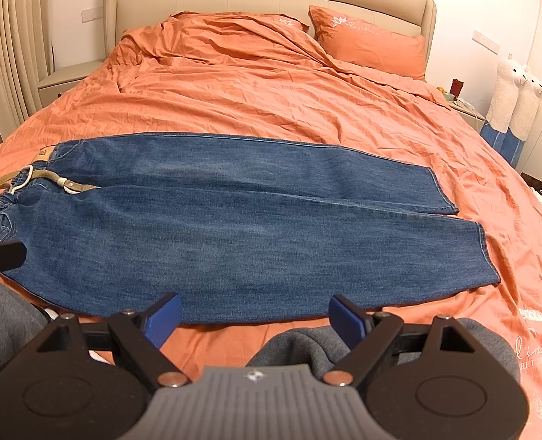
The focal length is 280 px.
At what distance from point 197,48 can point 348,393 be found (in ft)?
4.094

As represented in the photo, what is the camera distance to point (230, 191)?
0.452m

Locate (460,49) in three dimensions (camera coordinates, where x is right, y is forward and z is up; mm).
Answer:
(1332, 1339, 1202)

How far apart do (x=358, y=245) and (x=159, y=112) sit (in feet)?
1.844

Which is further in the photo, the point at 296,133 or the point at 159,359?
the point at 296,133

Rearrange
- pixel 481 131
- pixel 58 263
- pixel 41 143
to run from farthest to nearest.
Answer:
1. pixel 481 131
2. pixel 41 143
3. pixel 58 263

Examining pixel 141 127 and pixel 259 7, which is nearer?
pixel 141 127

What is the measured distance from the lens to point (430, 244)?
433 mm

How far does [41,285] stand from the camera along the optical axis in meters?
0.275

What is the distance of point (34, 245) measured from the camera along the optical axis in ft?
1.008

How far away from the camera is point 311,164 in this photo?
552mm

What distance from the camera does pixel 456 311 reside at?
1.161 feet

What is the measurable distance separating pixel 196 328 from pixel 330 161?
16.33 inches

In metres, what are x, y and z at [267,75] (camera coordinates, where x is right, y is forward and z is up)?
(-0.008, 0.901, 0.514)

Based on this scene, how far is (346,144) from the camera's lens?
624 millimetres

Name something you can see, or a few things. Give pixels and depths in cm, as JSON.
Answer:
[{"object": "pants", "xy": [203, 218], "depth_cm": 41.2}, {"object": "orange bed", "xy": [260, 102], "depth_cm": 74.3}]

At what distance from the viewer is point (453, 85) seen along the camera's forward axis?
4.662ft

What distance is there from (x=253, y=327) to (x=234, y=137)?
407 millimetres
